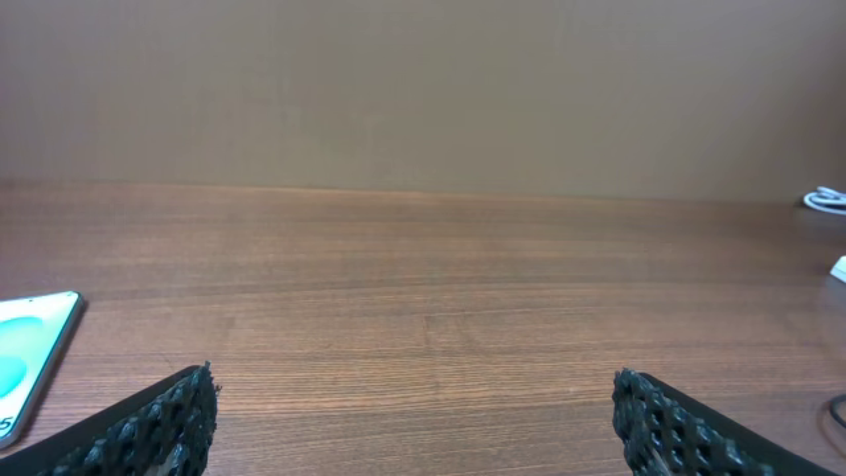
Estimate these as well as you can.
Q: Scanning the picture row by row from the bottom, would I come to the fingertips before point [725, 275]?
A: yes
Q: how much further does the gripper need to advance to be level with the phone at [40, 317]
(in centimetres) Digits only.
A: 19.9
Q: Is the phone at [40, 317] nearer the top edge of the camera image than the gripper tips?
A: yes
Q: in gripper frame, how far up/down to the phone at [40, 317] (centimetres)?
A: down: 12.9
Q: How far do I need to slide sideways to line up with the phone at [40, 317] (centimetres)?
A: left: 30.0
